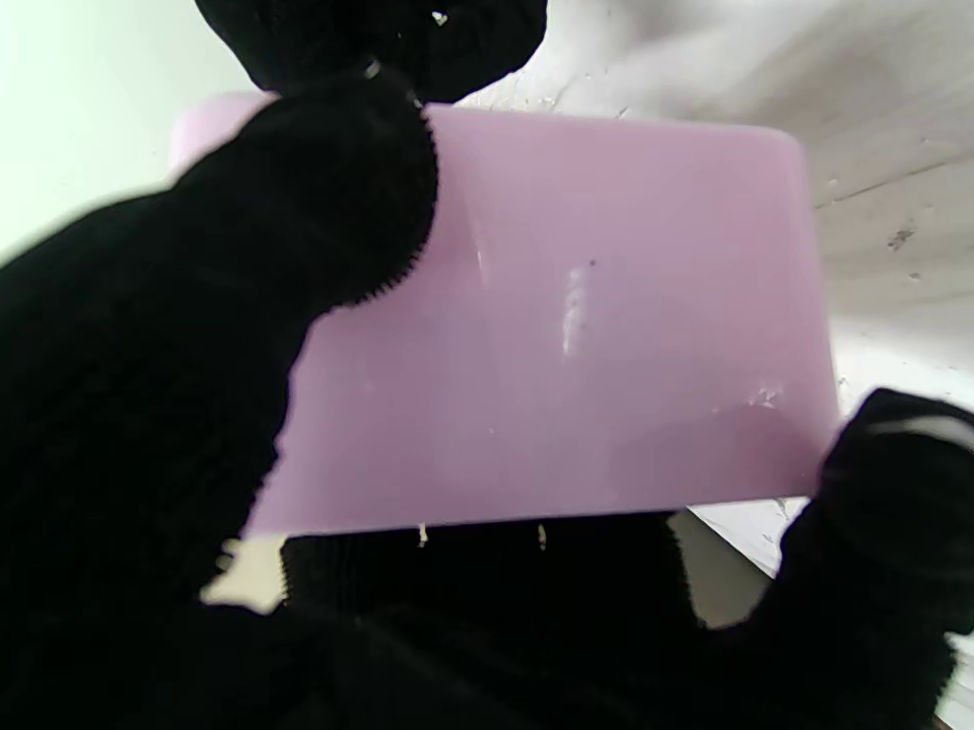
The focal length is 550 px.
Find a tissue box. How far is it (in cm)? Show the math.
Position in the image: (558, 336)
Edge pixels: (517, 113), (546, 517)
Apparent size = √((546 - 517)² + (517 - 113)²) = 405 px
Actual size ≈ 7.0 cm
Distance from the camera = focal length · actual size / apparent size = 550 · 7.0 / 405 = 9.5 cm
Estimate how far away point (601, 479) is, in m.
0.094
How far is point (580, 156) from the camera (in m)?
0.097
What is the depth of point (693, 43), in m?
0.201
